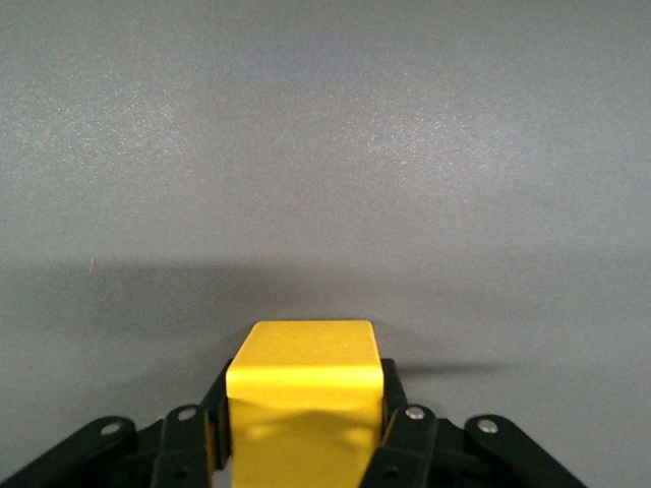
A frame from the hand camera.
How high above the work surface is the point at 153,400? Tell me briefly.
Relative to the work surface, the height of the point at 153,400 is 0.0 centimeters.
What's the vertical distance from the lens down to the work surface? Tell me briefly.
The lens's height over the work surface is 16.8 centimeters.
